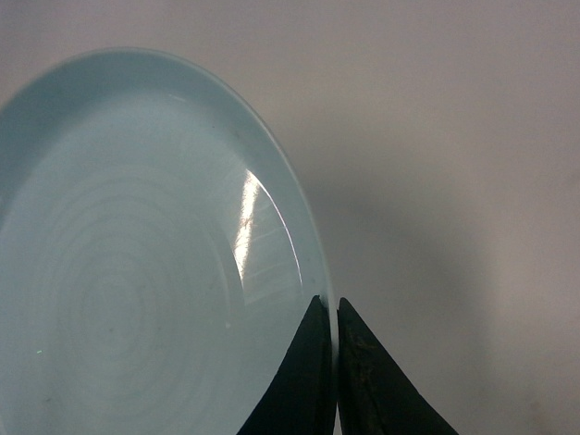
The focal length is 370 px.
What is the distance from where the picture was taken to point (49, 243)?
0.152 m

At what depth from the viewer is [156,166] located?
134 millimetres

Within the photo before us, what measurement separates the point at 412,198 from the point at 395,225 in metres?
0.014

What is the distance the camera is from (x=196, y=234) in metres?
0.124

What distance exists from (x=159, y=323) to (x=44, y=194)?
0.079 metres

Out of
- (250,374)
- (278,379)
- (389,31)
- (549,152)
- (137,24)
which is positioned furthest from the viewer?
(137,24)

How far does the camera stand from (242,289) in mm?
116

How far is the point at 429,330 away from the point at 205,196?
10.4 cm

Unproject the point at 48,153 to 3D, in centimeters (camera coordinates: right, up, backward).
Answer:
(-10.0, 2.7, -15.4)

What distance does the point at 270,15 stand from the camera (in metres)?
0.230

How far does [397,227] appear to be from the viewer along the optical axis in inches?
6.48

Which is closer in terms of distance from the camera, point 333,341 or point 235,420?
point 333,341

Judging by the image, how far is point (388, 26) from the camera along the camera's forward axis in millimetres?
193

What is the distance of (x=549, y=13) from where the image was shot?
160mm

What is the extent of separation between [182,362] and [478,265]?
0.118m

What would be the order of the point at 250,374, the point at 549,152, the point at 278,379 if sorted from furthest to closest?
the point at 549,152, the point at 250,374, the point at 278,379

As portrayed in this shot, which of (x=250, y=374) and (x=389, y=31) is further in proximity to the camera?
(x=389, y=31)

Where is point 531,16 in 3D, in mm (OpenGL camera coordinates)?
(106, 89, -163)

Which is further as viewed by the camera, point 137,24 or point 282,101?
point 137,24

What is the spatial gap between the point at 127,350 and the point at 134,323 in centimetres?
1.1

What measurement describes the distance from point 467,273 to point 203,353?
107mm

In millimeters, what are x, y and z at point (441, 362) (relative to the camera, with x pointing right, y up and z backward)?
(61, -58, -145)

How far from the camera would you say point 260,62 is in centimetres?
22.4
